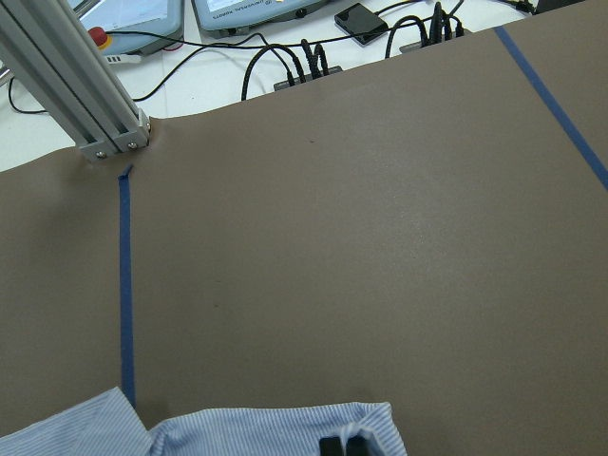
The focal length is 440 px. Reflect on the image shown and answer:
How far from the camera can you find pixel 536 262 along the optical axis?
1.063 ft

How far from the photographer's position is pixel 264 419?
29.8 cm

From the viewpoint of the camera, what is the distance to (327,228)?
14.42 inches

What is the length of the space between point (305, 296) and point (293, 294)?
10mm

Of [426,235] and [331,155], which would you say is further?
[331,155]

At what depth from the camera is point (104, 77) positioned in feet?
1.210

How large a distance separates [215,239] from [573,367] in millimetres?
280

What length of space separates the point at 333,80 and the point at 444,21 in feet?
0.602

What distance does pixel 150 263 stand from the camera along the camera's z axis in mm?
377

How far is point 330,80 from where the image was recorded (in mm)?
452

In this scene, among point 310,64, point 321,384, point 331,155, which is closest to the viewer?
point 321,384

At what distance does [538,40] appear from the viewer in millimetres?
433

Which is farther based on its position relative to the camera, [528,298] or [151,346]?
[151,346]

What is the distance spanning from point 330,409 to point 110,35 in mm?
644

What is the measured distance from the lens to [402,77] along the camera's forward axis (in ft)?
1.435

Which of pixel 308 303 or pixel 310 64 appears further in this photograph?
pixel 310 64

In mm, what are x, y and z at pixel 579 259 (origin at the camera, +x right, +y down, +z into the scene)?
(200, 24, 320)

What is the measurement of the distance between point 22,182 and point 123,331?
0.711 ft

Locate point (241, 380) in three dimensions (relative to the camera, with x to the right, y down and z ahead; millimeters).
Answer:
(-46, 111, 317)

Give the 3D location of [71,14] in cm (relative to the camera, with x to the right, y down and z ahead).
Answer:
(-17.9, -16.3, 33.6)

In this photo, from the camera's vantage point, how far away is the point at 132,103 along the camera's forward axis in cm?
41.7

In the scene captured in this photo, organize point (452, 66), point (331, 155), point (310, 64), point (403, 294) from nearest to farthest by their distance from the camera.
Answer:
point (403, 294) → point (331, 155) → point (452, 66) → point (310, 64)

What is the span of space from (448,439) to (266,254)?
0.613ft
